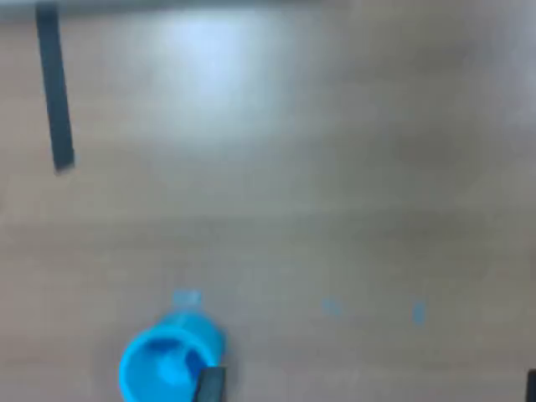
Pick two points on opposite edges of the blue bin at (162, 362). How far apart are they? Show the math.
Real size: about 10.0 cm
Edge pixels: (122, 356), (221, 356)
Size in pixels = 221 - 122 = 99 px
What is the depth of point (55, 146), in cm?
55.2
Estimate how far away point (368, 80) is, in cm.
51.4
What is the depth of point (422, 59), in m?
0.507
